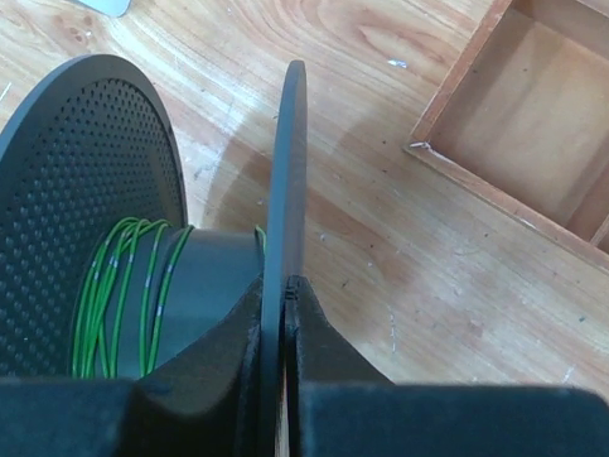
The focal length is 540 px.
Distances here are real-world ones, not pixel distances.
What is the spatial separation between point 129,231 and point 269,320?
0.092 metres

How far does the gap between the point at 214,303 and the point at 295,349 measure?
0.081 m

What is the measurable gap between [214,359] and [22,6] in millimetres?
317

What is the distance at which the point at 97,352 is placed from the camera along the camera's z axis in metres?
0.165

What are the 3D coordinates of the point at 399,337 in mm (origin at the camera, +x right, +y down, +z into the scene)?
(51, 59, 292)

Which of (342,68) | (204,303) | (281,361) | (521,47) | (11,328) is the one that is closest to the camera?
(281,361)

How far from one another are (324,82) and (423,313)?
5.25 inches

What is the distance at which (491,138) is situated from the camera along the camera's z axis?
0.270 meters

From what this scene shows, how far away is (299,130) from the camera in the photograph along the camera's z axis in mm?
151

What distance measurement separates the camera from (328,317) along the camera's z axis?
0.298 m

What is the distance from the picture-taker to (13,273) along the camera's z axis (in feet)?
0.462

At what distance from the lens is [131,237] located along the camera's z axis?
7.19 inches

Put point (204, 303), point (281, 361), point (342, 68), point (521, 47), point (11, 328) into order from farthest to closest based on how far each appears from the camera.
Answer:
point (342, 68) → point (521, 47) → point (204, 303) → point (11, 328) → point (281, 361)

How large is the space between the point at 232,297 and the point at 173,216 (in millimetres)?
75

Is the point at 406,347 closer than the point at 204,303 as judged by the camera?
No

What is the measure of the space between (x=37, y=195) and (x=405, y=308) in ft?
0.647

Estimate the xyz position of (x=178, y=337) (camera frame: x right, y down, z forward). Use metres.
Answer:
(-0.039, 0.033, 0.167)

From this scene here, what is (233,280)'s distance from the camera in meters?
0.175

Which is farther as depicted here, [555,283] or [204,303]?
[555,283]

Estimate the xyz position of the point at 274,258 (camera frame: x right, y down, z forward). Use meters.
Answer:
(-0.007, 0.006, 0.119)

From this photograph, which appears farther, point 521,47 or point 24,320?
point 521,47

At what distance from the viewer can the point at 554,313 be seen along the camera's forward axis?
275mm

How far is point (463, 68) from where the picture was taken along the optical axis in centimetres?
22.8
